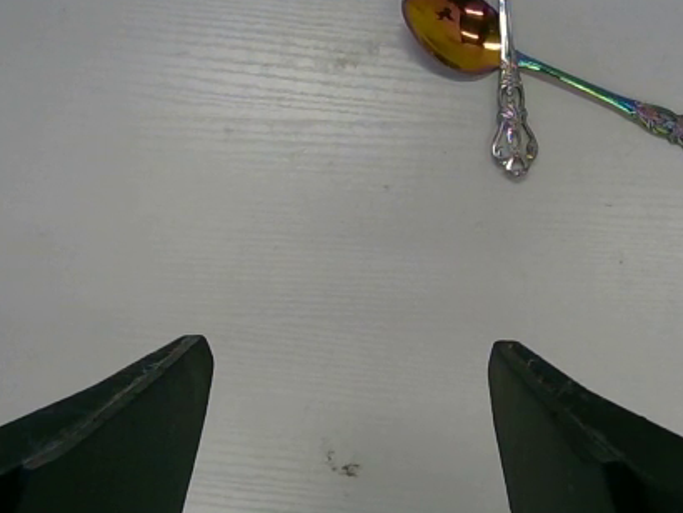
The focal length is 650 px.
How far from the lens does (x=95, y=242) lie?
0.980 ft

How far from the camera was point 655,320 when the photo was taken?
28.8 cm

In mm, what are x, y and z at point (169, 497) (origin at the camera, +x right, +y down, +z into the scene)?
(-32, 45, 122)

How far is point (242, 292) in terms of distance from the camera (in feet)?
0.971

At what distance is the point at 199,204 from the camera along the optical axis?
0.975ft

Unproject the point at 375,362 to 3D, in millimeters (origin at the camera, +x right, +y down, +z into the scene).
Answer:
(16, 48, 293)

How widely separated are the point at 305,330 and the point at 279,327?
0.040ft

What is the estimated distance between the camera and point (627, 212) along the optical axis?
28.9 centimetres

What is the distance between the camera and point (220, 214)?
297 mm

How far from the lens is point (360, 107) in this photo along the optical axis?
295 mm

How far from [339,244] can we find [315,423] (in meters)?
0.082

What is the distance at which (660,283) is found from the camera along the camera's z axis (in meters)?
0.288

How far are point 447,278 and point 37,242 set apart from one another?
7.31 inches

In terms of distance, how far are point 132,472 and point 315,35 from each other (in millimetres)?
235

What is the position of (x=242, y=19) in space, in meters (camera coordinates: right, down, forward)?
(-0.044, -0.106, 0.297)

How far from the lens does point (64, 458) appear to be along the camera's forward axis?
8.2cm

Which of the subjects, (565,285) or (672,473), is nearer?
(672,473)

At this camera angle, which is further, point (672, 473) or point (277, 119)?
point (277, 119)

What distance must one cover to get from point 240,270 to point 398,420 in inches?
3.88

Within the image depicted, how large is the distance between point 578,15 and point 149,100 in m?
0.197
